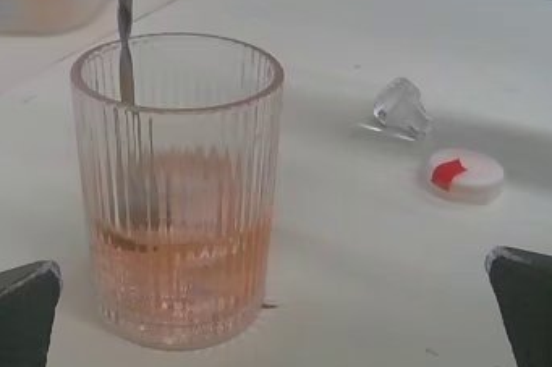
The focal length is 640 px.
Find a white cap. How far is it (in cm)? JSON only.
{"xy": [468, 177], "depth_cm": 32.6}
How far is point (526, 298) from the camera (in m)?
0.09
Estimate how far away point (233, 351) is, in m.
0.23
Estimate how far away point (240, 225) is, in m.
0.21
